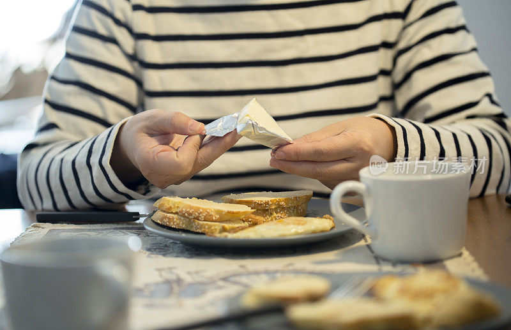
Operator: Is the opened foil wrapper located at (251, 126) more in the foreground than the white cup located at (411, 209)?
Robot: No.
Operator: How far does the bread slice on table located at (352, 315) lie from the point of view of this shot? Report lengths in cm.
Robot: 44.3 cm.
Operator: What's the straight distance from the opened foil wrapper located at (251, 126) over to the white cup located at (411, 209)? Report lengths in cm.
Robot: 20.1 cm.
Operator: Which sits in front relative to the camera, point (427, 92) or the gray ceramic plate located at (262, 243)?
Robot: The gray ceramic plate located at (262, 243).
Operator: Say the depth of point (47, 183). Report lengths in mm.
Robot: 937 mm.
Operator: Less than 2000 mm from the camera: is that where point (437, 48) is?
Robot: Yes.
